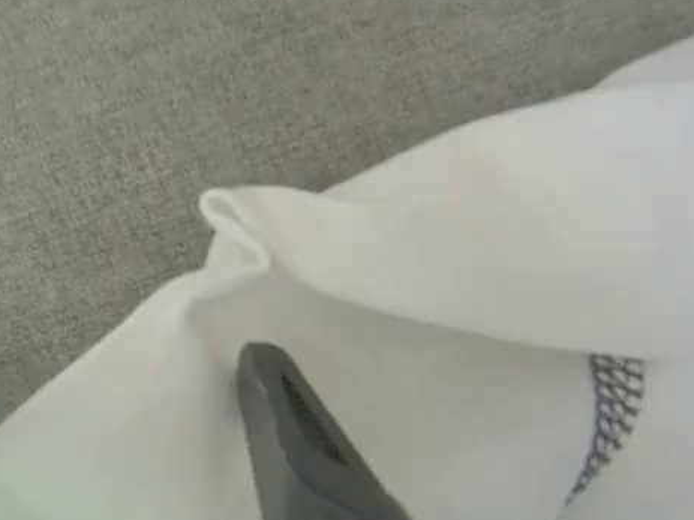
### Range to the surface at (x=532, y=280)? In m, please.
0.127 m

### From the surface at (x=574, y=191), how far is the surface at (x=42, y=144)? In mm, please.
89 mm

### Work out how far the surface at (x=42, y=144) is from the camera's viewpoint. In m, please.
0.127 m

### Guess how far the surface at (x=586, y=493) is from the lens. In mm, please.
136 mm

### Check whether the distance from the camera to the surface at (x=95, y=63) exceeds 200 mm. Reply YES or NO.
NO

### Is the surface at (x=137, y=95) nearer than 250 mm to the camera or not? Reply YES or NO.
YES

